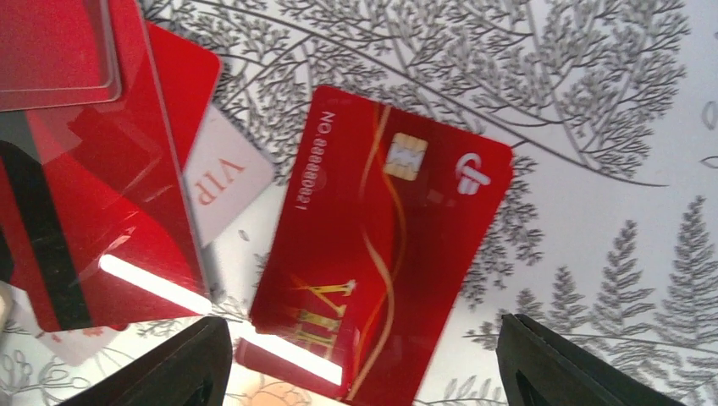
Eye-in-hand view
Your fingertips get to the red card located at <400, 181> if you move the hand 8 mm right, 36 mm up and 19 mm forward.
